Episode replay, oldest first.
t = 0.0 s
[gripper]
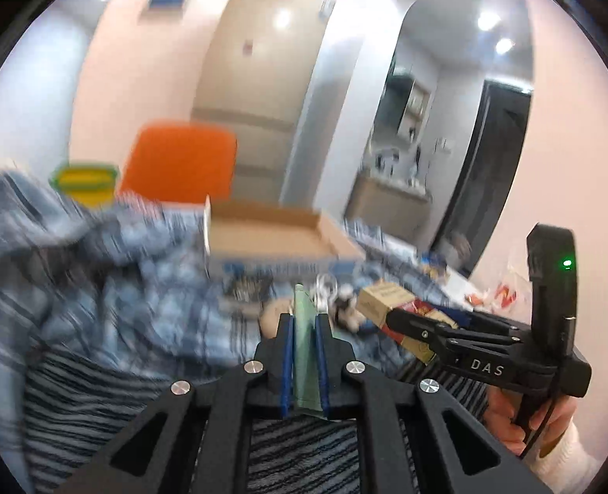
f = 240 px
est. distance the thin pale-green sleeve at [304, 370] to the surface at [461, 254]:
261 cm.
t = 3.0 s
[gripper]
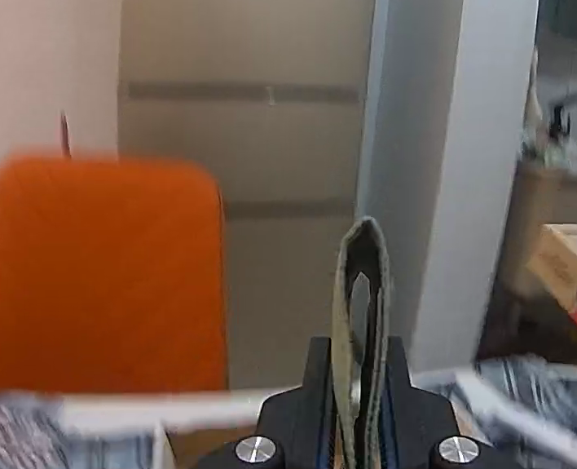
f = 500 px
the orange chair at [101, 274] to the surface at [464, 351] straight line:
121 cm.
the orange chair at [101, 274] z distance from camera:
60 cm.
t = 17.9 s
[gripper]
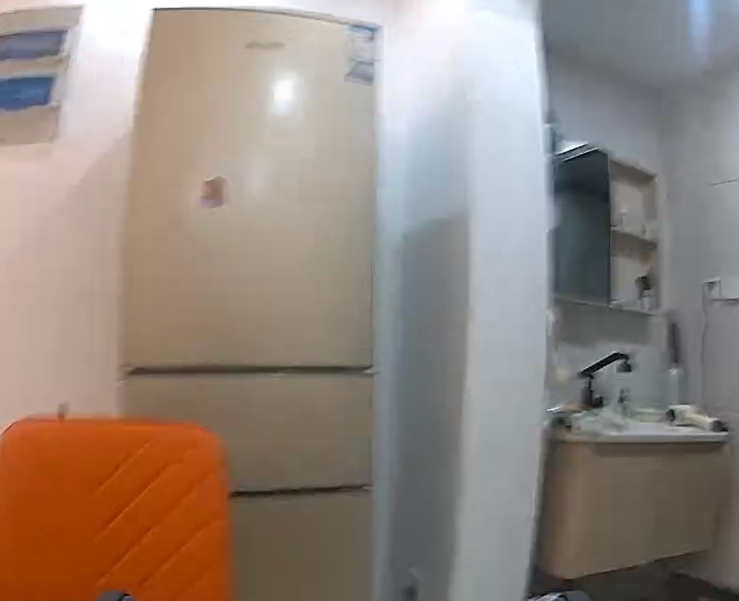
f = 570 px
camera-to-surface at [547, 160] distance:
146 cm.
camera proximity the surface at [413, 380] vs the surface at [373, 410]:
The surface at [373, 410].
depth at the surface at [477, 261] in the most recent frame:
137 cm.
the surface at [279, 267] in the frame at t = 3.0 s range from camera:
112 cm.
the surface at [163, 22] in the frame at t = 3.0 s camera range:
88 cm.
